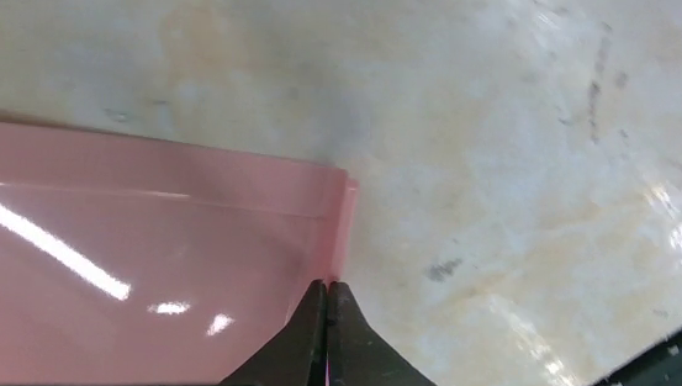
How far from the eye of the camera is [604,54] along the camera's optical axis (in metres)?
0.150

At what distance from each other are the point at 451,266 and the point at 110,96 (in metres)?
0.112

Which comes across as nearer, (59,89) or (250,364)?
(250,364)

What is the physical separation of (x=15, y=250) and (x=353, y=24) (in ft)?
0.380

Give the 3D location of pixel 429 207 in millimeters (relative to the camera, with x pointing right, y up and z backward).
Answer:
(27, -5, -161)

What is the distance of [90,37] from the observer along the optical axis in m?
0.136

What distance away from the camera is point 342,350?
3.76 inches

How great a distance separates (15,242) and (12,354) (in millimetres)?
40

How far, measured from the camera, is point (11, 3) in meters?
0.131

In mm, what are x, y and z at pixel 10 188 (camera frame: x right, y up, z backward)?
(-92, 1, -145)

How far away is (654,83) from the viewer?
0.154 m

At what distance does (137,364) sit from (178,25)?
10.7cm

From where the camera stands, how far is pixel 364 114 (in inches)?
5.88

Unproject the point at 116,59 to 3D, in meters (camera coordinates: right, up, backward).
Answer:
(-0.058, 0.034, -0.138)

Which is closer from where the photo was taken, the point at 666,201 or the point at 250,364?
the point at 250,364

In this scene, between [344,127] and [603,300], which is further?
[603,300]

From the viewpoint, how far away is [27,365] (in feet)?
0.542

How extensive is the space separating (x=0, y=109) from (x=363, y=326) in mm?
111

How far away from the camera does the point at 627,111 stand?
0.512ft

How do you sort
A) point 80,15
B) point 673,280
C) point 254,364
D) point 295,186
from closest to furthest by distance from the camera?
1. point 254,364
2. point 80,15
3. point 295,186
4. point 673,280

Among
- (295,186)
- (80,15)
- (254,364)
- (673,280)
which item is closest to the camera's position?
(254,364)

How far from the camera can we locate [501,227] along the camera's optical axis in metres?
0.166

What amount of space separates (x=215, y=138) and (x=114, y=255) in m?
0.048
